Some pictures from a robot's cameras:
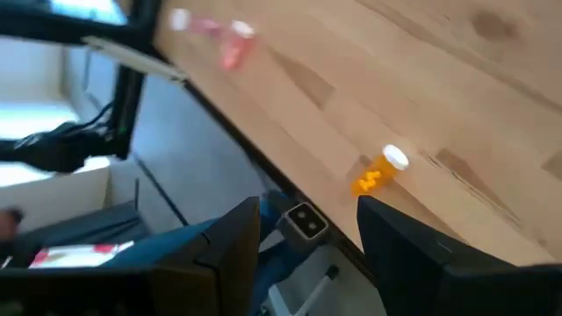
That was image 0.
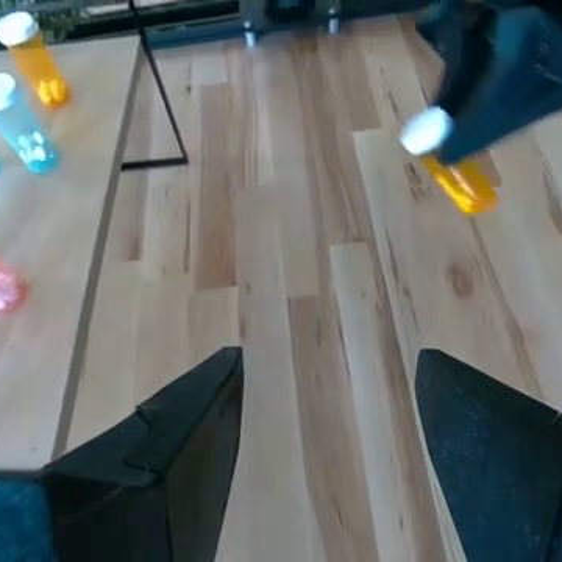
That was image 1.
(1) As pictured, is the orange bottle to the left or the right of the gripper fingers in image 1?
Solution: Left
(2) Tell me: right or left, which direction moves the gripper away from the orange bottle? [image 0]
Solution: Left
